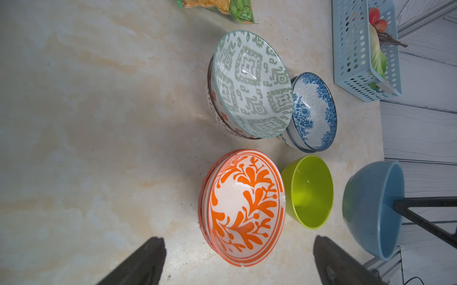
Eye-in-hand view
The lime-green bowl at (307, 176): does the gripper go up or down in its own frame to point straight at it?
The gripper should go down.
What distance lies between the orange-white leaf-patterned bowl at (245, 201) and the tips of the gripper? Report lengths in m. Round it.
Close to 0.13 m.
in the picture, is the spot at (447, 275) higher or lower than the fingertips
In the picture, the spot at (447, 275) appears lower than the fingertips.
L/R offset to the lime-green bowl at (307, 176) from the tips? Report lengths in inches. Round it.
I'd say 5 in right.
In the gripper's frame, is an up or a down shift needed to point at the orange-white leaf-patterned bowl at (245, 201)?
The gripper should go down.
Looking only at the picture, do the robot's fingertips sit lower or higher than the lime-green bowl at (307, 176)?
In the picture, the robot's fingertips appear lower than the lime-green bowl at (307, 176).
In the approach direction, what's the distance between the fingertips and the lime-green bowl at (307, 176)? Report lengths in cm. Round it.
18 cm along the approach axis.
